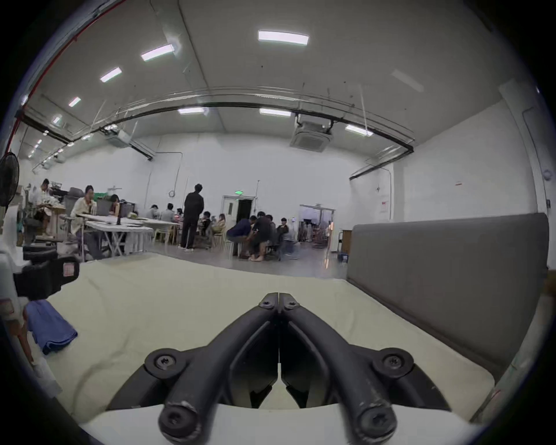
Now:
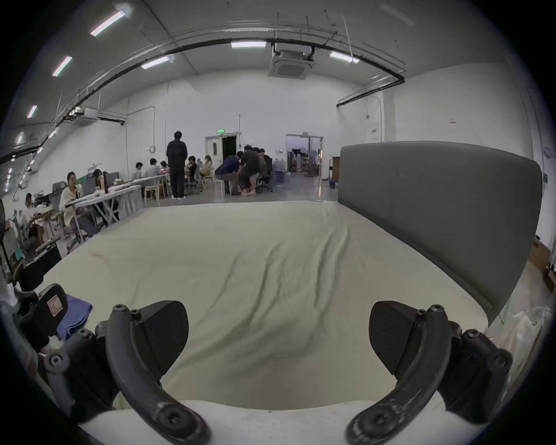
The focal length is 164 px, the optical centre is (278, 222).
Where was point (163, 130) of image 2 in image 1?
[185, 178]
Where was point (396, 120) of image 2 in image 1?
[405, 191]
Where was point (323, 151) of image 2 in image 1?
[333, 223]
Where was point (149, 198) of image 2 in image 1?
[158, 239]
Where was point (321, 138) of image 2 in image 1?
[332, 211]
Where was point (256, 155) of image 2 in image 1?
[269, 223]
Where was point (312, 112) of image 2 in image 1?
[326, 185]
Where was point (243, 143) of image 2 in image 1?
[258, 208]
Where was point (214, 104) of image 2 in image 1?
[237, 165]
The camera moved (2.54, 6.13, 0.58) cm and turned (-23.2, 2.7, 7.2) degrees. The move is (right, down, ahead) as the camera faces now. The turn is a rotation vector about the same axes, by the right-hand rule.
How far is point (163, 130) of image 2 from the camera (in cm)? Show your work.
In image 1: (185, 178)
Lens distortion: too large to triangulate
Depth ≈ 543.9 cm
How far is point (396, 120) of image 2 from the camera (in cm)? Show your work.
In image 1: (405, 191)
Lens distortion: too large to triangulate
Depth ≈ 531.5 cm
